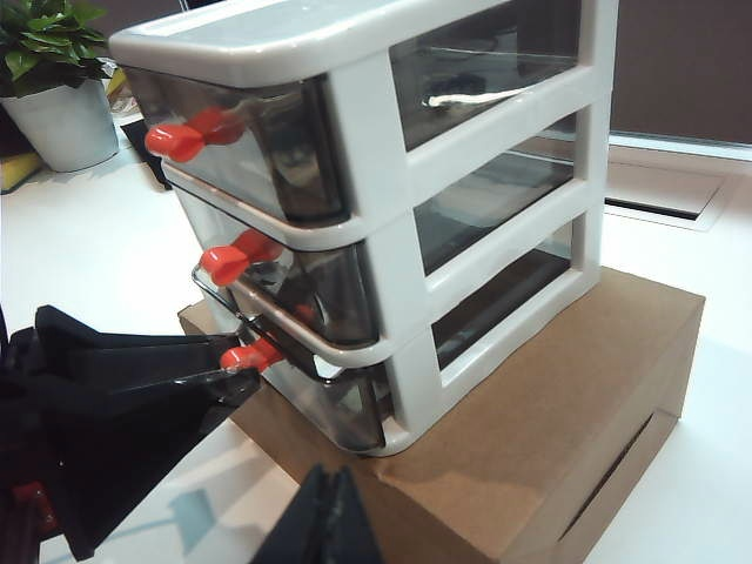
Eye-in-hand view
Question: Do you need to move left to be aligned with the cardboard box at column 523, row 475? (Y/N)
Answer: N

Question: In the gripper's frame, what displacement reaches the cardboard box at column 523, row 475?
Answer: right 60 mm, down 84 mm and forward 71 mm

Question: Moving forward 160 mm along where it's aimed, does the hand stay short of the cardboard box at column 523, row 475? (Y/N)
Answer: N

